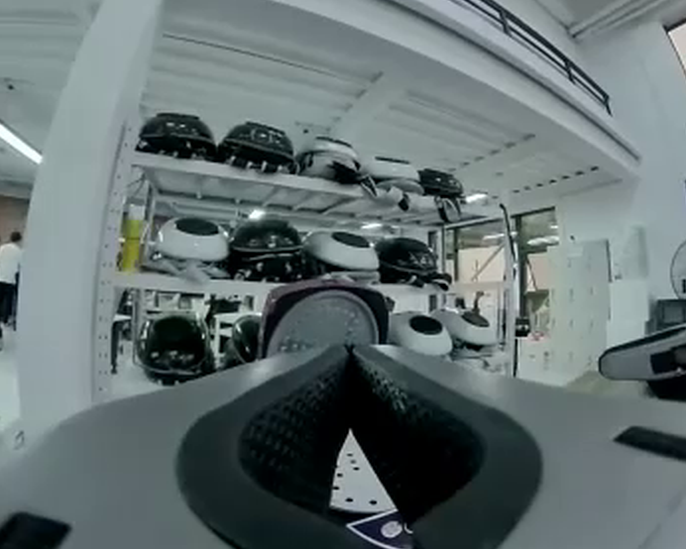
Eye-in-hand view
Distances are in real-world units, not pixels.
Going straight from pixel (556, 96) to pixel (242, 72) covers 2.59 m.
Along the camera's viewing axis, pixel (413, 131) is 2.76 m out.
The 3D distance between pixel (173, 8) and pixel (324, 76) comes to 1.19 m.
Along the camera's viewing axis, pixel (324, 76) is 1.87 m out.
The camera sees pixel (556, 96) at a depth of 1.92 m.
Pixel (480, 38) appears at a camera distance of 1.41 m.
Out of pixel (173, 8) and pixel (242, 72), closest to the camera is pixel (173, 8).
